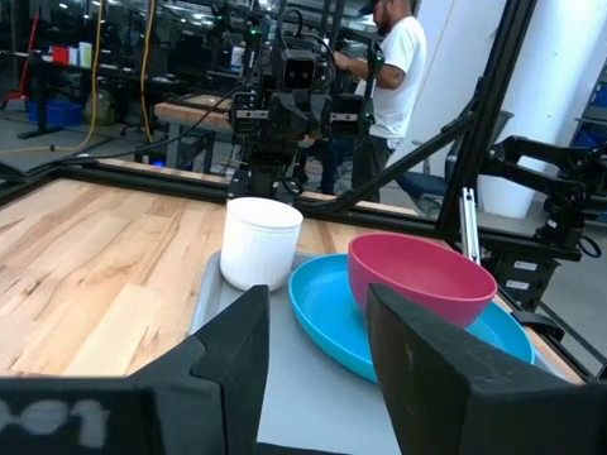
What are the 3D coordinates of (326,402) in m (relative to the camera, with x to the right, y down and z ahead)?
(0.018, 0.140, 0.325)

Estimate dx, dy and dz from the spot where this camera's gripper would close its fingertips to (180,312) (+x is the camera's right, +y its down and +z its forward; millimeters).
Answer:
(-128, 64, 290)

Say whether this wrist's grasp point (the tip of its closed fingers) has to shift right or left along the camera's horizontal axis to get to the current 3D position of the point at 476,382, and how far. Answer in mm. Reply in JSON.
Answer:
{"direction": "right", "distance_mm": 20}

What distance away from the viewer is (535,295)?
34.07 inches

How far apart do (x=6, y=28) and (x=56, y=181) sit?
13.379ft

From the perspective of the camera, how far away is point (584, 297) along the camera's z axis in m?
3.038

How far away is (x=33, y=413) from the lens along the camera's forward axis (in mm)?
34

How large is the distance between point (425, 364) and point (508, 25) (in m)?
0.778

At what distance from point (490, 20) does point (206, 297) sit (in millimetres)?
3693

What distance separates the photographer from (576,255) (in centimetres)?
84.3

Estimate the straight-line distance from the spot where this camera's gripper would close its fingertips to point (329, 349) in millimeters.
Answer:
260

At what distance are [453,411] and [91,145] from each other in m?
4.129

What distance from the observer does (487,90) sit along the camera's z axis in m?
0.725

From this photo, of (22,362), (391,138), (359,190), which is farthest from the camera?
(391,138)

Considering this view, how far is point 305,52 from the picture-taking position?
0.561 metres

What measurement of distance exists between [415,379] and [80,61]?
13.933 feet

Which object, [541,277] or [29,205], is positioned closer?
[29,205]

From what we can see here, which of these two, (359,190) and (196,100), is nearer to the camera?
(359,190)

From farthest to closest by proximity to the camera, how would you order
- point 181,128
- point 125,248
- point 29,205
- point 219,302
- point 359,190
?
point 181,128 → point 359,190 → point 29,205 → point 125,248 → point 219,302

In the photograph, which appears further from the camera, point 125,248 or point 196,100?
point 196,100

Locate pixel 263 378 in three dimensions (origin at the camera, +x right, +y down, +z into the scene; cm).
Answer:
(-0.9, 3.4, 9.0)

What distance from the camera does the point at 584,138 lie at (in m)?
4.040

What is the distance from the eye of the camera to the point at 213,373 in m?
0.060

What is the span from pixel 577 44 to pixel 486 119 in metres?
3.399

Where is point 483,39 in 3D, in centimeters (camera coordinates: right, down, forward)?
(143.4, -150.0, 332.9)

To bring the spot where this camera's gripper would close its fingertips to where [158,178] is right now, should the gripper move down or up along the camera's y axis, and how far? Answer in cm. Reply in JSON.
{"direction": "up", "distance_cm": 11.4}

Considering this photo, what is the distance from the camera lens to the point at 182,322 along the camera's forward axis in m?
0.387
